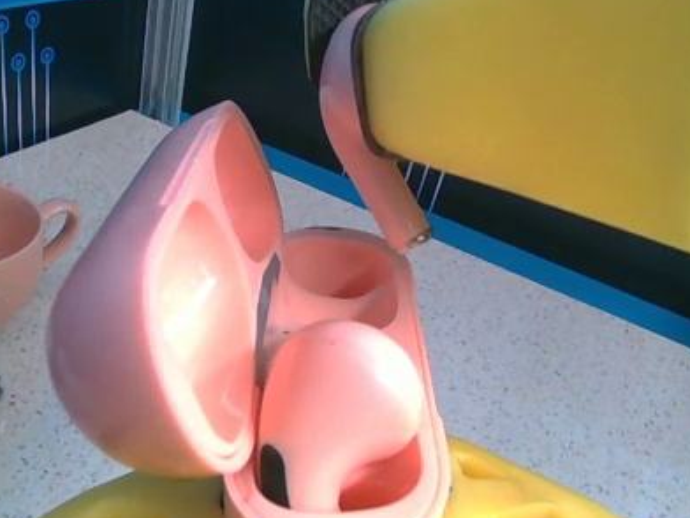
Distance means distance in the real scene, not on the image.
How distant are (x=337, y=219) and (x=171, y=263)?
0.640 m

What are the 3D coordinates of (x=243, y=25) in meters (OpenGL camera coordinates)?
(-0.116, 0.267, -0.769)

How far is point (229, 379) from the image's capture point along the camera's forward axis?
0.210ft

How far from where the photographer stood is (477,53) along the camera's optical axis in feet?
0.221

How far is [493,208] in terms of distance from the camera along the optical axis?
74.2 centimetres

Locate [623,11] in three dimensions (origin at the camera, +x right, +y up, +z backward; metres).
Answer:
(0.025, 0.022, -0.061)

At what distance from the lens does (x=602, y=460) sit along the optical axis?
0.493m

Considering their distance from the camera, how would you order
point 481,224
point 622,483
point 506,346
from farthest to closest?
point 481,224, point 506,346, point 622,483

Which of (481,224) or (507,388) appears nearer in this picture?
(507,388)

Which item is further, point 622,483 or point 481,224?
point 481,224

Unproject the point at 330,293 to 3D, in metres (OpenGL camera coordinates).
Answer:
(-0.002, -0.005, -0.093)

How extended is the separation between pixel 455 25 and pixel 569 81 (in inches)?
0.48

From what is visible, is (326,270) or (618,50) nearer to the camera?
(618,50)

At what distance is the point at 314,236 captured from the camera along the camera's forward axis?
0.304 feet

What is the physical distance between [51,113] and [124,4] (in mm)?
147

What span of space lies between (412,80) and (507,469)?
1.71 inches

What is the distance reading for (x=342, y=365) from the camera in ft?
0.198

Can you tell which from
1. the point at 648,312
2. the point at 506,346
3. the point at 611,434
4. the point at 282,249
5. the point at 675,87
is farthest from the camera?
the point at 648,312

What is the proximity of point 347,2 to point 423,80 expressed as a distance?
0.069 feet

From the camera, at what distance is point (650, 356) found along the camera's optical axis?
2.029 feet

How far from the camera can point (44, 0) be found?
0.631 meters

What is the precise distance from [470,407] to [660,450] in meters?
0.145

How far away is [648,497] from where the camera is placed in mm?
475
